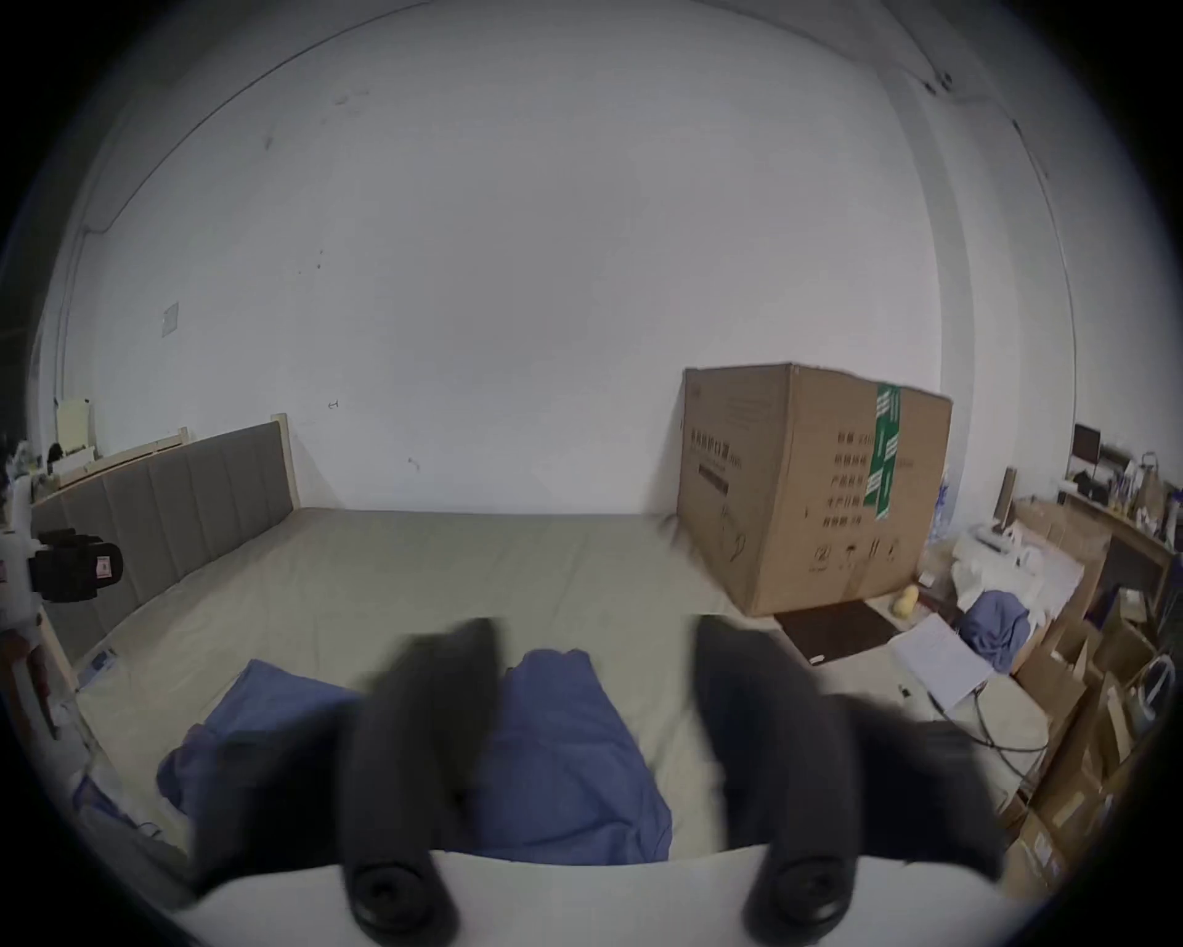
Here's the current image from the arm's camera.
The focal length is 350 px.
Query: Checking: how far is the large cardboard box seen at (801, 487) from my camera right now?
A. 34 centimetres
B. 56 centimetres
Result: B
